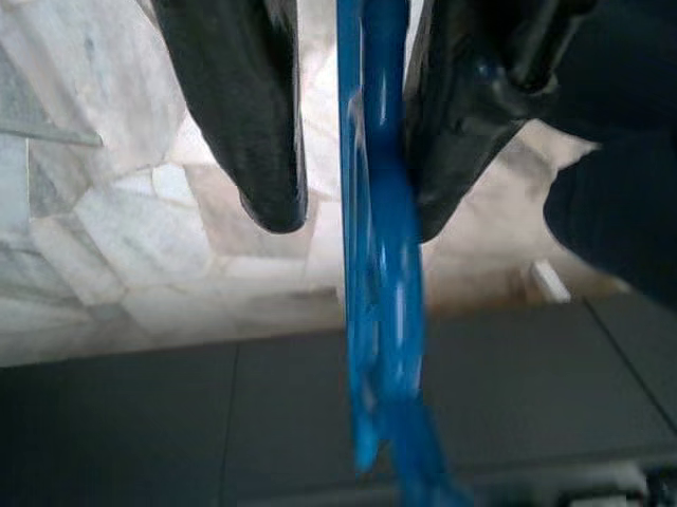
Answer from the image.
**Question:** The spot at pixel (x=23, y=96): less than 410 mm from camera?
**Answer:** no

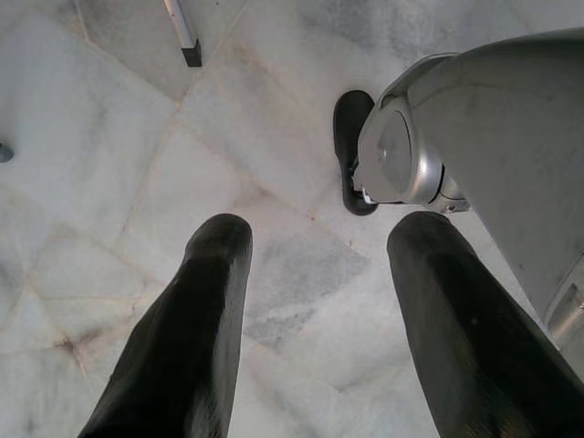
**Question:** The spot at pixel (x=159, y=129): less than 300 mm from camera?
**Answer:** no

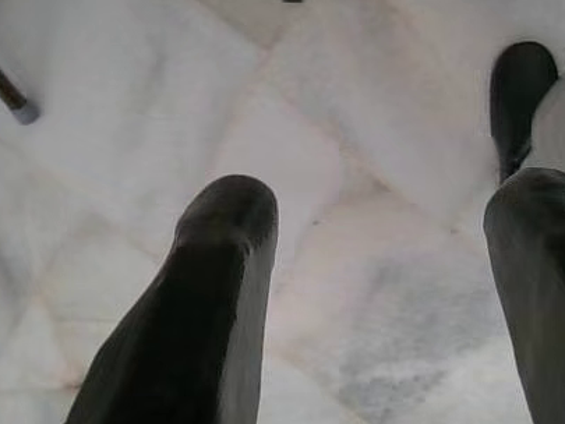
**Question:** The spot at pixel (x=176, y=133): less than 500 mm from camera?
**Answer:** no

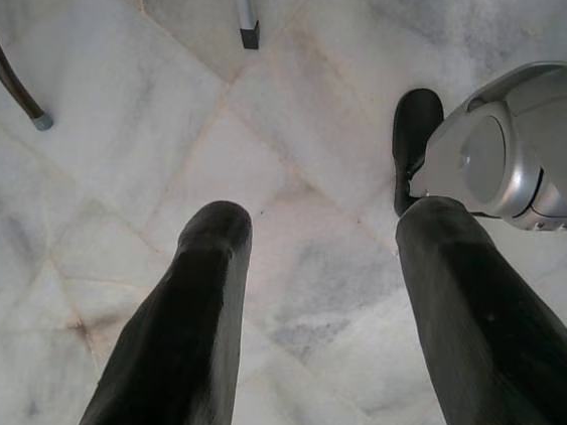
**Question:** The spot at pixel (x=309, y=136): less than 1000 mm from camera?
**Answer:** yes

